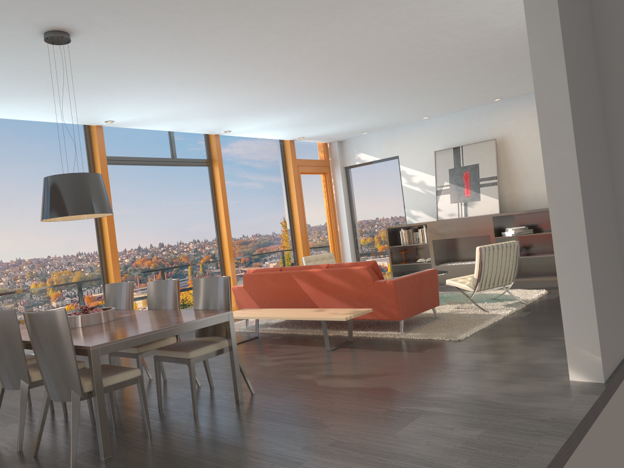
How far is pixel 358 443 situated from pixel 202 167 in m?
7.11

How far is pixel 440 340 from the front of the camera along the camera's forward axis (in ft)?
17.9

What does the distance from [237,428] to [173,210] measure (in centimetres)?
584

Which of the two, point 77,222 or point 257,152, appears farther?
point 257,152

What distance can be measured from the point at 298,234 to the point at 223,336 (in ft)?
21.7

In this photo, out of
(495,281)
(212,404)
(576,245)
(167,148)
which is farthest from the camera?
(167,148)

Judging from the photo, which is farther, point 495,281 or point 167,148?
point 167,148

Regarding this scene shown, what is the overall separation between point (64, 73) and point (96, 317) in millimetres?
2663

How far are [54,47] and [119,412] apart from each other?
10.5 feet

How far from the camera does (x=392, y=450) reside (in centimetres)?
298

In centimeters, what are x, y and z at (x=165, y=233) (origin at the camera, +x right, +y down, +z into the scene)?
(-238, 7, 878)

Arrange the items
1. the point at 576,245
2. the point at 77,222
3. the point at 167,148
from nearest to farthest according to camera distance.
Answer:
the point at 576,245
the point at 77,222
the point at 167,148

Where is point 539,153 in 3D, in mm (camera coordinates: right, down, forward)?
(3910, -1296, 9283)

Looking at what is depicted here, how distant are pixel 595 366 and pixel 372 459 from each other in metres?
1.80

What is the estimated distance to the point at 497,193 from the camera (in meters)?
9.49

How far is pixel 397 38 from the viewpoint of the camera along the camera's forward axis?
5.64m

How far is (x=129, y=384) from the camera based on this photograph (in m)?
3.58

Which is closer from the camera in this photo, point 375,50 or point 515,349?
point 515,349

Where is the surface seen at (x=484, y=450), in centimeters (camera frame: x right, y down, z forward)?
(91, 116, 285)

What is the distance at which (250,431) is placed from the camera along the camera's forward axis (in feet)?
11.6

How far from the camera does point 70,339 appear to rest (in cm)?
331

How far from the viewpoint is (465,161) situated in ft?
32.6

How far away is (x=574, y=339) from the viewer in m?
3.74
